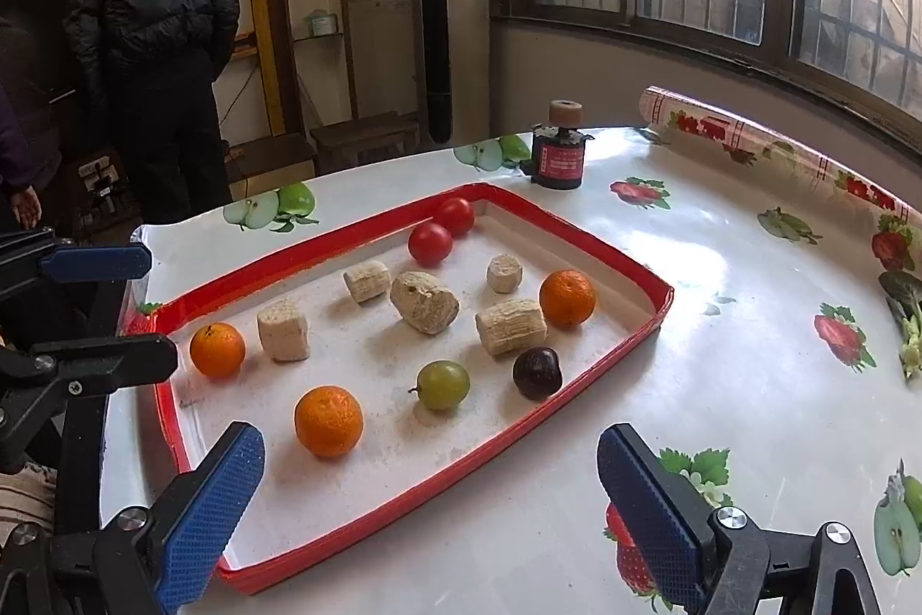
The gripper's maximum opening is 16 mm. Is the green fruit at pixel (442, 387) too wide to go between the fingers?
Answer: Yes.
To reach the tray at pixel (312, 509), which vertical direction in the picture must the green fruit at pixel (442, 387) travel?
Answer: Down.
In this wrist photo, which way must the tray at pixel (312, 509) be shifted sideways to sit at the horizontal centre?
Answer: Right.
